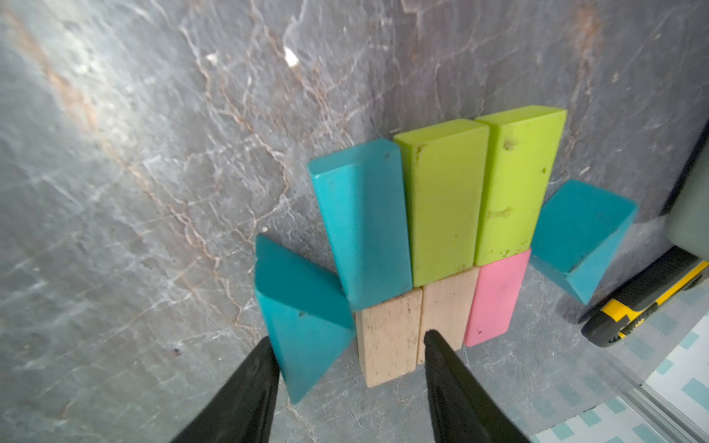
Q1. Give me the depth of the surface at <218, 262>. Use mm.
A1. 93 millimetres

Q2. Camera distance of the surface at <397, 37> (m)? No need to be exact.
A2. 0.08 metres

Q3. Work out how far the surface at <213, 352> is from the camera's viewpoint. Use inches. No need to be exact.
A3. 4 inches

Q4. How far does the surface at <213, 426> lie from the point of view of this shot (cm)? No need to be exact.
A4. 6 centimetres

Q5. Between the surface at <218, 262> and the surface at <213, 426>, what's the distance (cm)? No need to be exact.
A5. 5 centimetres

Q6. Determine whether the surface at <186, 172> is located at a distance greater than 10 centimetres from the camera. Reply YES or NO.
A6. NO

